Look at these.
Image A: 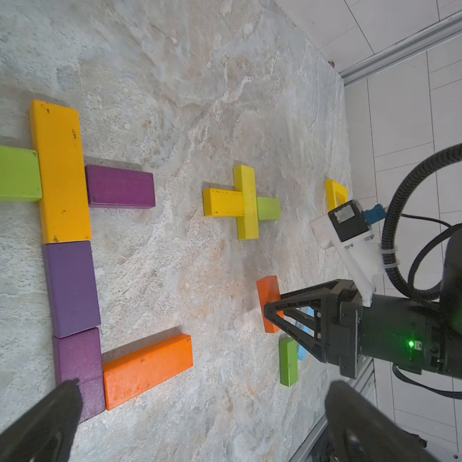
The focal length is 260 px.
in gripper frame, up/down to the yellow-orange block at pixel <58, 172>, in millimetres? up by 49
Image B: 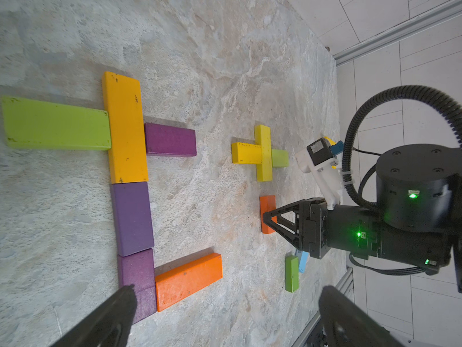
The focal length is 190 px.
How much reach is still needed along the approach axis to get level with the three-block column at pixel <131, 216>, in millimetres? 79
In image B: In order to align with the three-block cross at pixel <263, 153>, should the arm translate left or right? right
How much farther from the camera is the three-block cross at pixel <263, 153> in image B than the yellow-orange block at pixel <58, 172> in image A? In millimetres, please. 148
